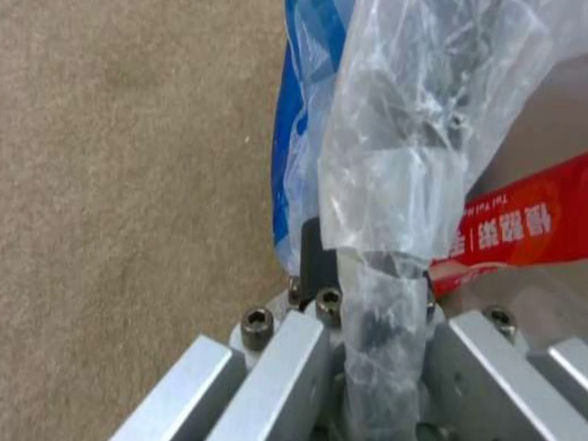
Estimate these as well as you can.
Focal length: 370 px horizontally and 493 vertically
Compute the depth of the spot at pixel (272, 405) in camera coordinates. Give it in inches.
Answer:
2.8in
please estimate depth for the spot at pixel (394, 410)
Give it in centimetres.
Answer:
9.1cm
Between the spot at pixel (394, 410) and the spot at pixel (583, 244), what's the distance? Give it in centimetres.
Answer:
16.4cm
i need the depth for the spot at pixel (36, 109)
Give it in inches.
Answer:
14.7in
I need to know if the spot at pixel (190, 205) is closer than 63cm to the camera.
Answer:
yes
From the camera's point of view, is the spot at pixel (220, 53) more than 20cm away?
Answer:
yes
